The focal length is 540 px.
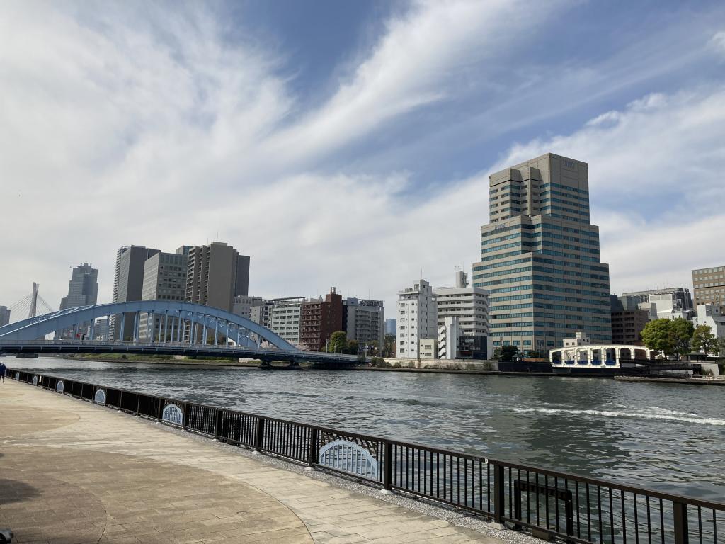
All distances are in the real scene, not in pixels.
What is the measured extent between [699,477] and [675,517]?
19479 mm

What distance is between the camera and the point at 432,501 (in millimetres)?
10703

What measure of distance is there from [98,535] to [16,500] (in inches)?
104

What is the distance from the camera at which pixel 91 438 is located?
16953 millimetres

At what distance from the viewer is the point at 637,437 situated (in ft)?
111

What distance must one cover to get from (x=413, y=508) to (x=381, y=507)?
610 mm

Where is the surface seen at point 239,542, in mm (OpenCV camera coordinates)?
(-1759, 3877, 7711)

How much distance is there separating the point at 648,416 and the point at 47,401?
145 ft

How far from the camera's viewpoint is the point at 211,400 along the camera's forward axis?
176 feet

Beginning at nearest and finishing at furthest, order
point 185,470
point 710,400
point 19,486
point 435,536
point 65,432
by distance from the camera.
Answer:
point 435,536, point 19,486, point 185,470, point 65,432, point 710,400

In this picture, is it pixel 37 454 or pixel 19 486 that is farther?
pixel 37 454

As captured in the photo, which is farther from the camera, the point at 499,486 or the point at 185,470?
the point at 185,470

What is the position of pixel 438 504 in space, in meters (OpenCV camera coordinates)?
(1.48, 4.54, 10.51)

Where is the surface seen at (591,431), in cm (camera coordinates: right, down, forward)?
(1549, 1075, 3644)

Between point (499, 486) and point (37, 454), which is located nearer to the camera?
point (499, 486)

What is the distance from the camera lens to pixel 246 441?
16.5 m

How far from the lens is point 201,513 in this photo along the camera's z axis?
9.08 meters

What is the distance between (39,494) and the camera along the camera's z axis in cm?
979

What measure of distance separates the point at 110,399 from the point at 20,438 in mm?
11668

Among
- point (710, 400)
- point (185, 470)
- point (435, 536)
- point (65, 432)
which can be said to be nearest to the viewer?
point (435, 536)

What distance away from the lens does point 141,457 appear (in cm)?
1404

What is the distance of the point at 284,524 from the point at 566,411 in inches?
1789

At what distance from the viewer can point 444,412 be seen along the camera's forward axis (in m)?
45.9
